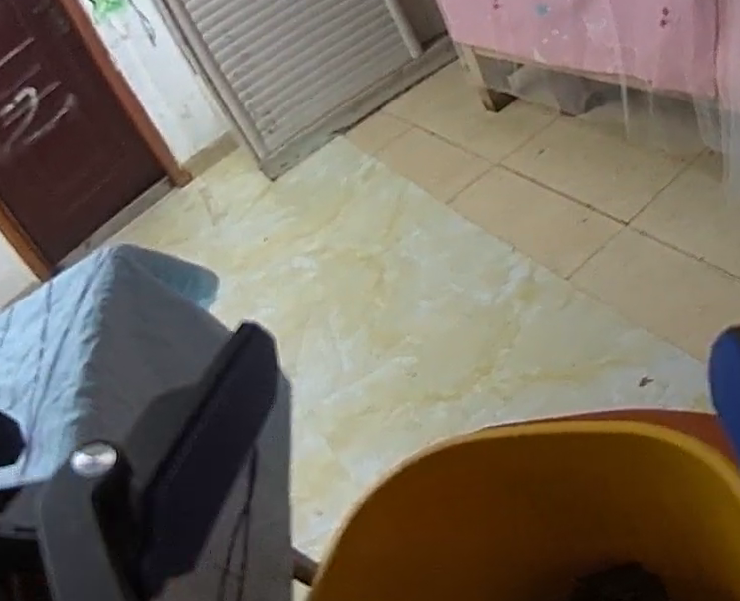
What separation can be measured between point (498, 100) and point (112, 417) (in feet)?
5.76

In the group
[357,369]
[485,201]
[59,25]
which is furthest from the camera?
[59,25]

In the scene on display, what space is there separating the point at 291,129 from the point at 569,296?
1380 millimetres

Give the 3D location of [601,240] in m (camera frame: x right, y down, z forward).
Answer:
(0.497, -0.123, 1.254)

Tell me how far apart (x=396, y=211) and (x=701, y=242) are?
86.9cm

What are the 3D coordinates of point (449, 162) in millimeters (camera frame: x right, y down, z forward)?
(231, -406, 1766)

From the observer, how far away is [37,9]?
2203mm

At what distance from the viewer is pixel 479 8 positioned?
1.48m

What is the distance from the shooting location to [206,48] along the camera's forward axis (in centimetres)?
194.3

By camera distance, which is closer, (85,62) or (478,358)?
(478,358)

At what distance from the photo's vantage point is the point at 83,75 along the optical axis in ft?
7.92

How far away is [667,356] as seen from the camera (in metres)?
0.98

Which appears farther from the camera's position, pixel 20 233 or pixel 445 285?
pixel 20 233

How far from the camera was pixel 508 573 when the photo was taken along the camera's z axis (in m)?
0.37

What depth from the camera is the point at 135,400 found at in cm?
33.3

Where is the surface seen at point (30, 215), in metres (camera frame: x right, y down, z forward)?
(-1.621, -0.308, 2.561)

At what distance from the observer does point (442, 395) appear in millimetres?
1193

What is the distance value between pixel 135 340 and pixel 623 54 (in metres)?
1.15

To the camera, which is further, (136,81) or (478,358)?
(136,81)

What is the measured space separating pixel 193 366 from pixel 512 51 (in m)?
1.36

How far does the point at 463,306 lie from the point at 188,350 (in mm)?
975

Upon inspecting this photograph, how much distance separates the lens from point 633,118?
1.24m

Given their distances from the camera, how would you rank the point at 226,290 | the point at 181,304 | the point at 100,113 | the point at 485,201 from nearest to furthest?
the point at 181,304 → the point at 485,201 → the point at 226,290 → the point at 100,113
